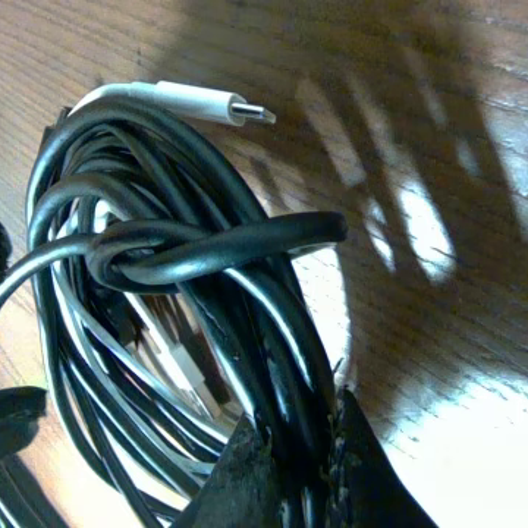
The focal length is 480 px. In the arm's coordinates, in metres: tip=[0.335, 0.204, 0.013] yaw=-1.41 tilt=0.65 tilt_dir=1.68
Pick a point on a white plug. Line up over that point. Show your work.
White plug: pixel (201, 103)
Where the gripper would land: (355, 375)
Gap right in the picture ≈ -0.038 m
Gap up in the picture ≈ 0.061 m
Picture right, in the arm's axes = (cos(yaw), sin(yaw)) = (cos(-1.41), sin(-1.41)) = (0.160, -0.987)
Picture up, in the arm's axes = (-sin(yaw), cos(yaw)) = (0.987, 0.160)
Move = gap right · picture right + gap up · picture up = -0.038 · (0.160, -0.987) + 0.061 · (0.987, 0.160) = (0.054, 0.047) m
Target = tip + move = (0.335, 0.204) + (0.054, 0.047) = (0.389, 0.251) m
Length of the move = √(0.054² + 0.047²) = 0.072 m
Lined up before moving (within 0.02 m)? 0.072 ≥ 0.02, so no
